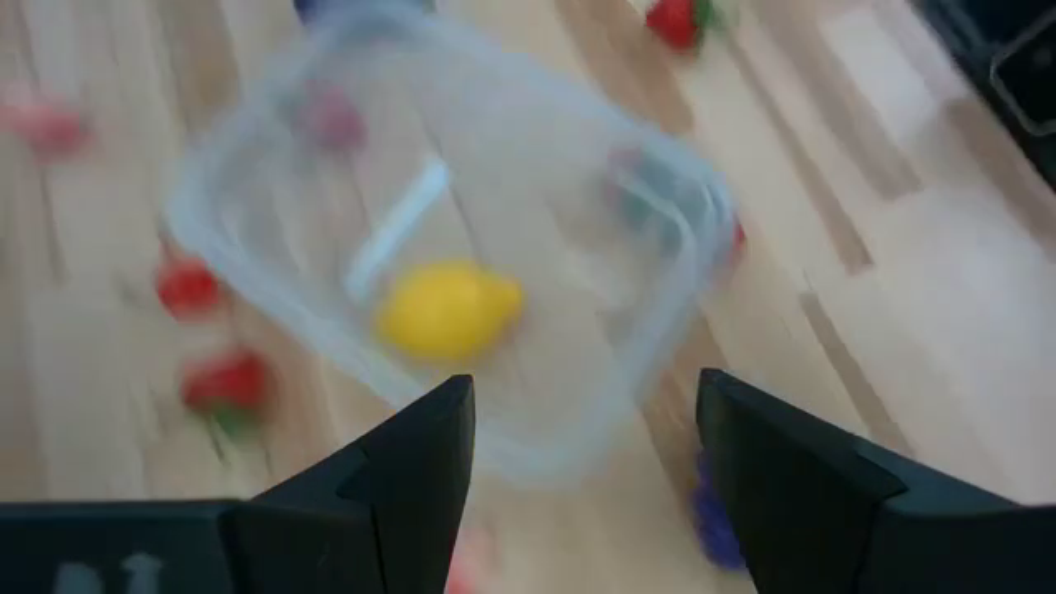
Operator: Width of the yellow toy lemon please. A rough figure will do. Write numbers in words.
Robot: five centimetres
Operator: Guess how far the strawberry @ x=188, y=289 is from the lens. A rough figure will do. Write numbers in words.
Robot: twenty-five centimetres
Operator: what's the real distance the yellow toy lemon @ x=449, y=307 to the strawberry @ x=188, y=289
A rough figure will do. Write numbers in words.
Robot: thirteen centimetres
